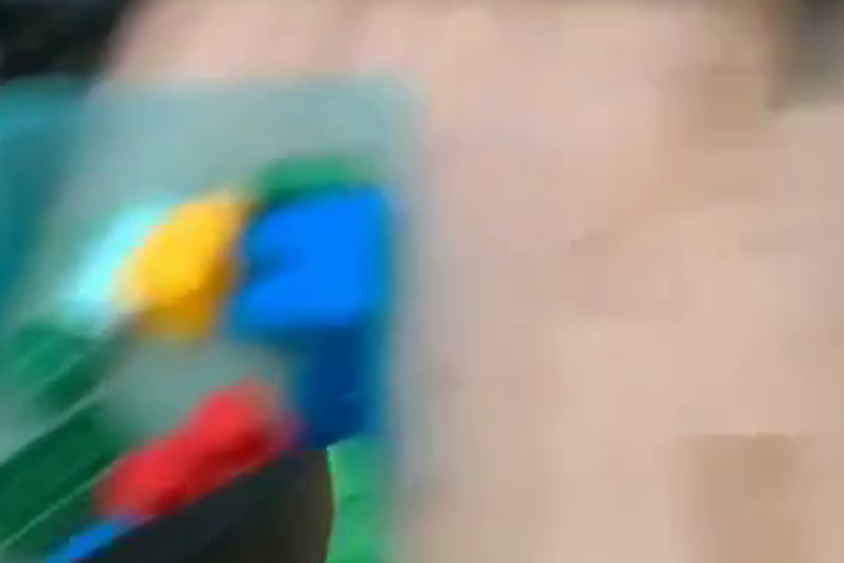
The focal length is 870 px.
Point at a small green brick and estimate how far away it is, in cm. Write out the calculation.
Pixel: (33, 494)
Endpoints: (27, 444), (87, 524)
Span in pixels = √((87 − 27)² + (524 − 444)²) = 100 px
Actual span ≈ 3.7 cm
Distance from the camera = focal length × actual span / span in pixels = 870 × 3.7 / 100 = 32.2 cm
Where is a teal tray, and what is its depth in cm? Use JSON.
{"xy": [62, 151], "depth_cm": 38.8}
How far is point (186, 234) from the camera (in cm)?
35.1
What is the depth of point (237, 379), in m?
0.356
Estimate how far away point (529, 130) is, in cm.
42.4
